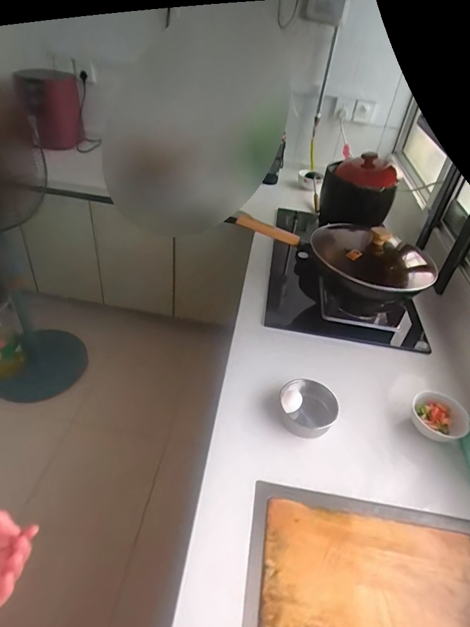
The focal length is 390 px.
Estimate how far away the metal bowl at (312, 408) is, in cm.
78.2
